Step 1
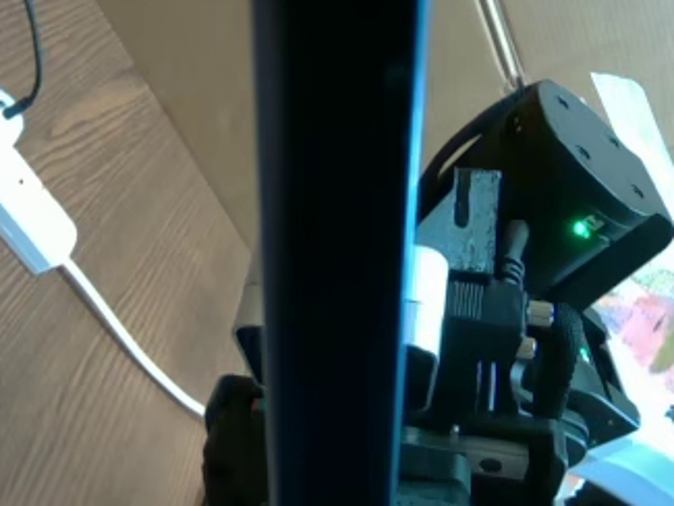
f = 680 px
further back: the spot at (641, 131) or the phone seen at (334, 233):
the spot at (641, 131)
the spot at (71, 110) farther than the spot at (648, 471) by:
0.36 metres
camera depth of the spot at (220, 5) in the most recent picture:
0.84 metres
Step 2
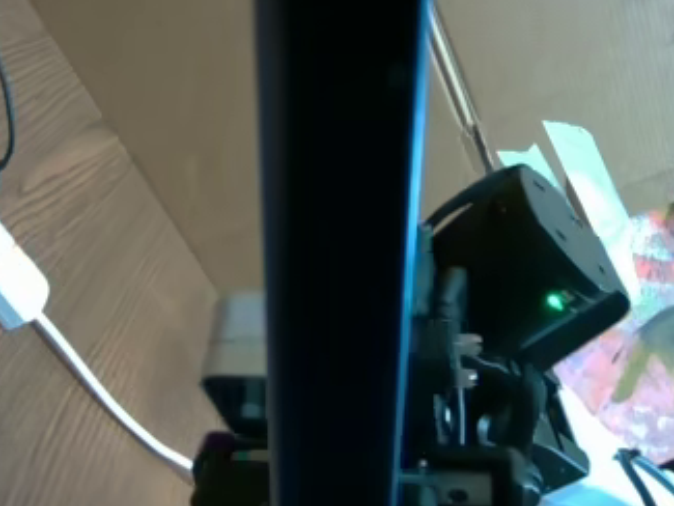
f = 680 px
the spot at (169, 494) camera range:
0.70 metres
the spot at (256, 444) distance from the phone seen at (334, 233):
0.17 metres
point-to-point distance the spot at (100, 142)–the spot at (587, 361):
0.80 metres
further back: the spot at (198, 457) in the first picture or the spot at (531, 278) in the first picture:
the spot at (198, 457) in the first picture
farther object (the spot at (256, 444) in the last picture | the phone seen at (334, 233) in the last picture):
the spot at (256, 444) in the last picture
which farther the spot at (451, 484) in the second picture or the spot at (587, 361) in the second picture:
the spot at (587, 361) in the second picture
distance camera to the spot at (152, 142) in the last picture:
0.92 metres
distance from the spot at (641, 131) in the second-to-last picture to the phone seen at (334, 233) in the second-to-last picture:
0.94 metres
